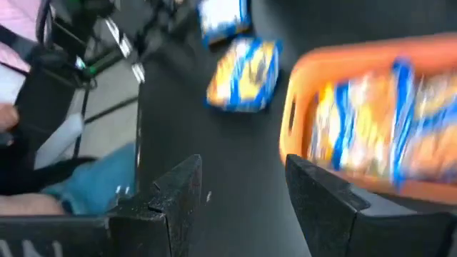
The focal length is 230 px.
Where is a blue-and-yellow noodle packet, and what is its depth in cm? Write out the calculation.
Pixel: (240, 89)
Endpoints: (217, 67), (276, 82)
Size in pixels = √((276 − 217)² + (82 − 67)²) = 61 px
Physical size ≈ 10.6 cm
Distance from the camera = focal length × physical size / size in pixels = 230 × 10.6 / 61 = 40.0 cm
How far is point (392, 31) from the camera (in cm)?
32.5
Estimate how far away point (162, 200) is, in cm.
6.4
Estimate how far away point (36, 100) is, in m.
2.097
